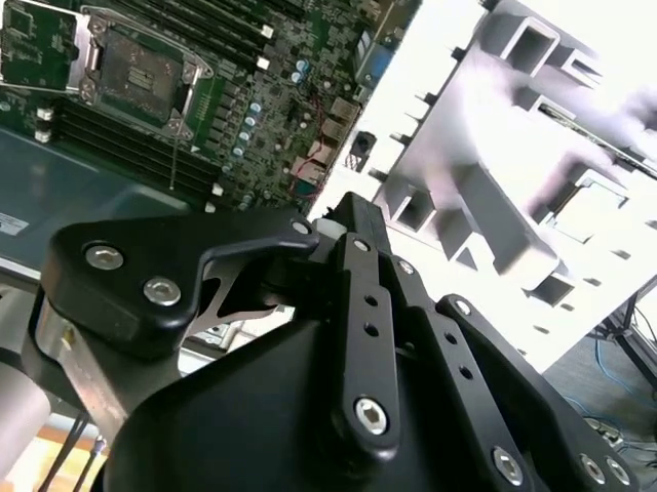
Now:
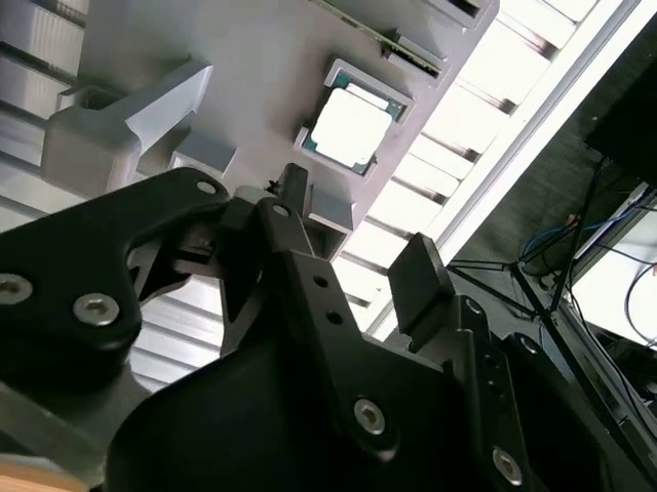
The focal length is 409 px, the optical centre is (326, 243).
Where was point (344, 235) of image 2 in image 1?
[571, 288]
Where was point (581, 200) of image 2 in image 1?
hidden
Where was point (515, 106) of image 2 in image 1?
out of view
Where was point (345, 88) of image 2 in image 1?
[589, 187]
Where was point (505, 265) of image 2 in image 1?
hidden
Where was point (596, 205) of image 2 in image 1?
out of view
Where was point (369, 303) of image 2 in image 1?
[550, 332]
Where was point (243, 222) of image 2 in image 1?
on the gripper
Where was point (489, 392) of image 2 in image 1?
on the gripper
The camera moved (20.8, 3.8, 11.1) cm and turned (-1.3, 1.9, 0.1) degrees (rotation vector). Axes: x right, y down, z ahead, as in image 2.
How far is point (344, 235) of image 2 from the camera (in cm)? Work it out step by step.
In image 1: (571, 288)
Lens distortion: small
Without the rotation = (571, 288) rotated by (1.3, -1.9, -0.1) degrees = (552, 277)
Parallax in x = 552 - 344 = 208 px
Pixels from centre = 552 - 326 = 226 px
Depth = (focal length · move right - pixels from centre · move ahead) / parallax = (409 · 20.8 - 226 · 11.1) / 208 = (8507.2 - 2508.6) / 208 = 5998.6 / 208 = 28.8 cm
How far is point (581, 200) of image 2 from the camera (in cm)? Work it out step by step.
In image 1: hidden, so can't triangulate
Depth ≈ 124.6 cm
